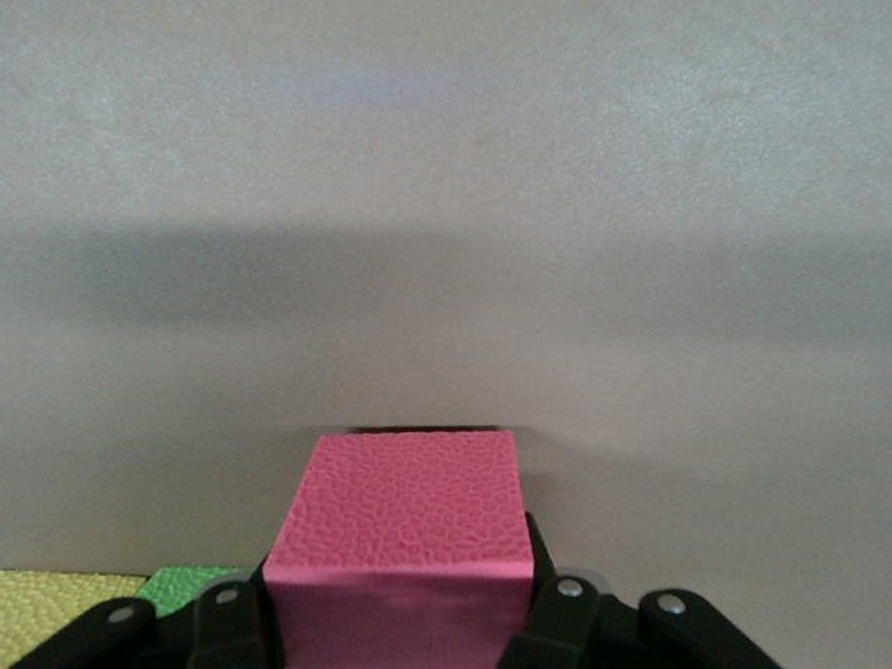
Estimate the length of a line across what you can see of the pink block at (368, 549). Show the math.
True size ≈ 5.8 cm
Endpoints: (272, 549), (530, 549)
Size in pixels = 530 - 272 = 258 px
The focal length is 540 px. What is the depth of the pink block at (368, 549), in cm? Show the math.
Depth = focal length * true size / size in pixels = 540 * 5.8 / 258 = 12.1 cm
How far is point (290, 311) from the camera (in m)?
0.171
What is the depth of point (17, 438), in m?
0.188
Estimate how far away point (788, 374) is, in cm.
16.7
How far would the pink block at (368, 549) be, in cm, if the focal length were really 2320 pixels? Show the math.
Depth = focal length * true size / size in pixels = 2320 * 5.8 / 258 = 52.2 cm
